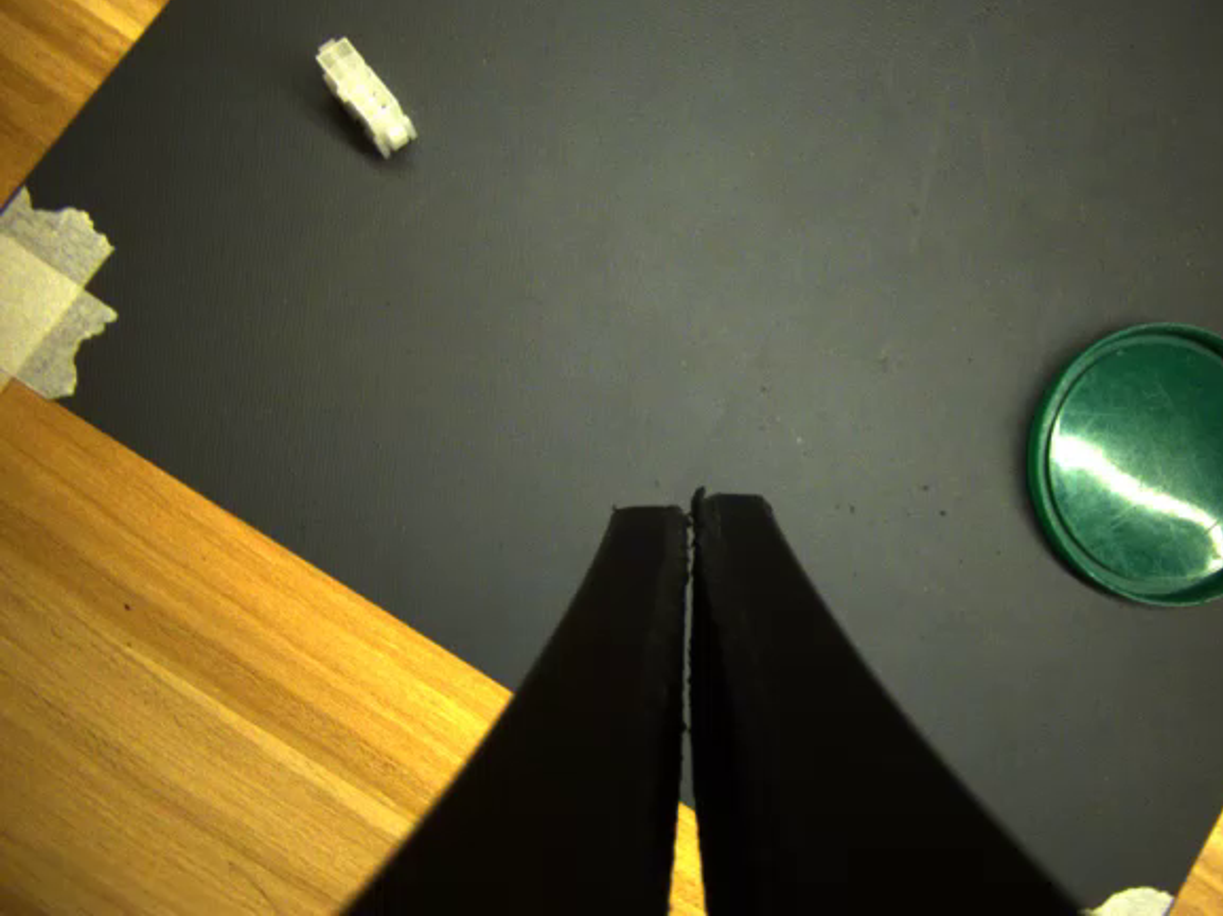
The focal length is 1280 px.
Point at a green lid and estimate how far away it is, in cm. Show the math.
Pixel: (1164, 459)
Edge pixels: (1163, 325), (1163, 605)
Apparent size = 605 − 325 = 280 px
Real size ≈ 8.2 cm
Distance from the camera = focal length × real size ÷ apparent size = 1280 × 8.2 ÷ 280 = 37.5 cm
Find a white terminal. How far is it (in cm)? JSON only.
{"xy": [365, 100], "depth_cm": 34.1}
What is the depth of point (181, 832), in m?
0.34
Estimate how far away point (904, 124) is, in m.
0.38
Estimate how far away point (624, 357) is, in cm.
36.4
